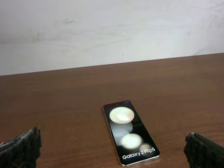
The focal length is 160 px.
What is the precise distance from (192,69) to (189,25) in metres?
0.179

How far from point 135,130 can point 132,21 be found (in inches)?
15.93

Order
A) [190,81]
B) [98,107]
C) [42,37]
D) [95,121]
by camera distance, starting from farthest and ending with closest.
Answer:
[42,37] → [190,81] → [98,107] → [95,121]

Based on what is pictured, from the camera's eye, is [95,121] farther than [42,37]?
No

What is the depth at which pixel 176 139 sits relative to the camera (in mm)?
296

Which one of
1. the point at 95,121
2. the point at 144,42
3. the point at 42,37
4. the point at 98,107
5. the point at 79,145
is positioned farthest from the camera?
the point at 144,42

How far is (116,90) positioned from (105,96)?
4.2 cm

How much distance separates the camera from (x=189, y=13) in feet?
1.881

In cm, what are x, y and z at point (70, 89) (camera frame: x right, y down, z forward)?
(-12.3, 1.7, 47.6)

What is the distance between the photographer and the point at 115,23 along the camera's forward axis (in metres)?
0.558

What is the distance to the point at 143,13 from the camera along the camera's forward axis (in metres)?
0.553

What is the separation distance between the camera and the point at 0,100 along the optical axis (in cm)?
45.0

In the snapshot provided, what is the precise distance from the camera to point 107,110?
0.374 m

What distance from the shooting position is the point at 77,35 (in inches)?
22.03

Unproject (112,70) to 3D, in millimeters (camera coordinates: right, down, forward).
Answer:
(0, -50, 578)

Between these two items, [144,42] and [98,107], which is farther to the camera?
[144,42]

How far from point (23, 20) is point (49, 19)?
0.079 meters

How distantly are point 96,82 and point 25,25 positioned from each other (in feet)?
0.997

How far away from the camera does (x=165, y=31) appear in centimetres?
59.3

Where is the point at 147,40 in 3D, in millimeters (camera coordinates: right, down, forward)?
(138, -168, 602)

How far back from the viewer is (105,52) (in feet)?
1.981

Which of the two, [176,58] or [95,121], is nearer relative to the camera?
[95,121]

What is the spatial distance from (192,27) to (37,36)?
0.574 m
